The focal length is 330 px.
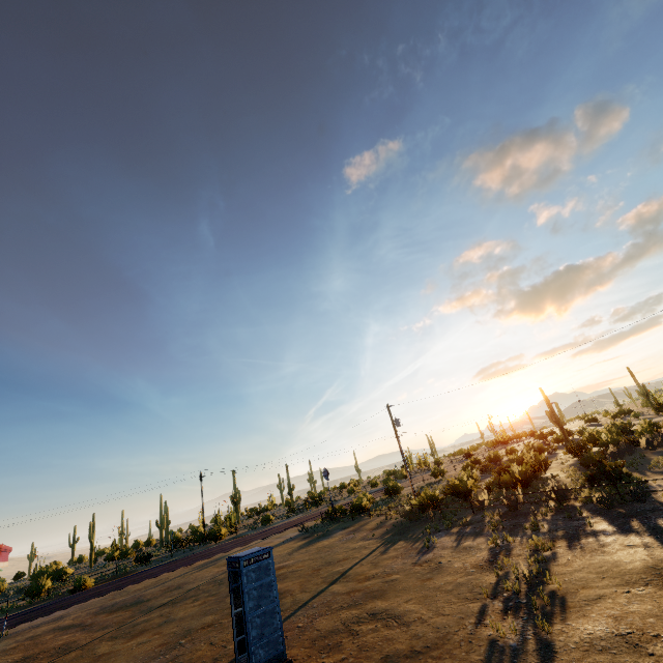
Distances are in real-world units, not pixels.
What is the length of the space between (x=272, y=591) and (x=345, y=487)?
7253 centimetres

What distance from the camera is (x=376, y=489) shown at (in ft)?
185

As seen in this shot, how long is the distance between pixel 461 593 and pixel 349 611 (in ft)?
12.1

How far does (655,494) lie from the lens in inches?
587

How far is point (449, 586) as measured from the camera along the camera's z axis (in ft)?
35.9

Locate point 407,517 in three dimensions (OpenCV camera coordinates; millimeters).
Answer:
(5491, 13410, 23906)

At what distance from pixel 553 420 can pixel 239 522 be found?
177 ft

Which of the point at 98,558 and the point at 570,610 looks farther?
the point at 98,558

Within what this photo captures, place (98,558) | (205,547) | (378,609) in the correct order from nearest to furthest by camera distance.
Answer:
(378,609), (205,547), (98,558)

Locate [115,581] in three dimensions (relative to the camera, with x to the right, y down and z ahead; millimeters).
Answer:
(-19180, 22216, 29438)

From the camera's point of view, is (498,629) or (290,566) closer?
(498,629)

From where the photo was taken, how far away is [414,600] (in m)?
10.6

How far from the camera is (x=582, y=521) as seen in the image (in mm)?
13898

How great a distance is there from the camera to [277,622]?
29.1ft

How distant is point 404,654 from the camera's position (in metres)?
7.79

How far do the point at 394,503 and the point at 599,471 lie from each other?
19599 millimetres

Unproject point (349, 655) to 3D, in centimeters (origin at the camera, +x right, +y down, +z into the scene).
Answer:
(46, 816, 835)

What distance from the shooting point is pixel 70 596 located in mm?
27953

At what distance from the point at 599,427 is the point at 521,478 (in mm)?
58854

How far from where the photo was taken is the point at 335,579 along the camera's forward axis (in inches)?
578

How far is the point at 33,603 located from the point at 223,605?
28155mm

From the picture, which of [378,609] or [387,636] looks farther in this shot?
[378,609]

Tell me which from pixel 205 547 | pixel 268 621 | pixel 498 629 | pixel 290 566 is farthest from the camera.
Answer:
pixel 205 547
